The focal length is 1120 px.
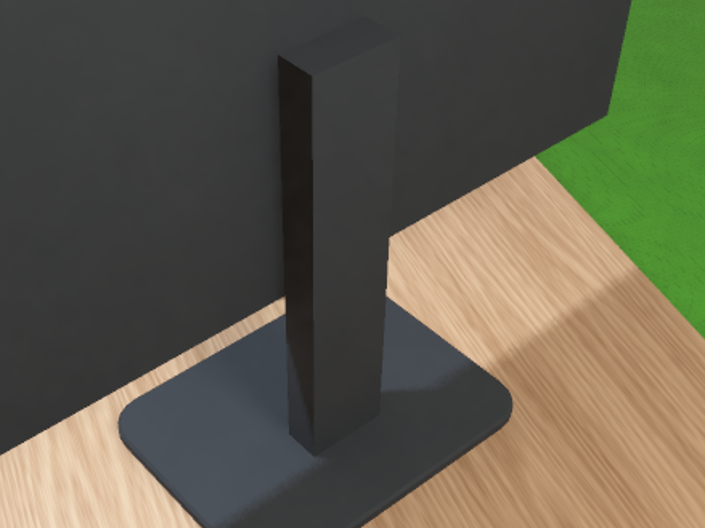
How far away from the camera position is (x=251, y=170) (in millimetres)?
560

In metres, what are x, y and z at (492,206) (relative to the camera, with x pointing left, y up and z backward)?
(-0.111, 0.045, -0.905)

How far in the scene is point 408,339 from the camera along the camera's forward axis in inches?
30.45

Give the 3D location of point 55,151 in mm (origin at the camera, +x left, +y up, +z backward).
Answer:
(125, 47, -471)

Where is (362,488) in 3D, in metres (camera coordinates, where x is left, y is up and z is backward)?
(-0.006, -0.136, -0.674)

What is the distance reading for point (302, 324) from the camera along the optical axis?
2.059 feet

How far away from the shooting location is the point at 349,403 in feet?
2.254

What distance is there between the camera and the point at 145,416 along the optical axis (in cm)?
71.4

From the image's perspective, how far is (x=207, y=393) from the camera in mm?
730

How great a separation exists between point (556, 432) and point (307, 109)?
30.6cm

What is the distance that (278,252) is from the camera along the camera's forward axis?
0.608m

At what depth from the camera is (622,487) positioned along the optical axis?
0.693 m

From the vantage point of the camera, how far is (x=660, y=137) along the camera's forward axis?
205.5cm

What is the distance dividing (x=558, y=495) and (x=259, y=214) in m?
0.264
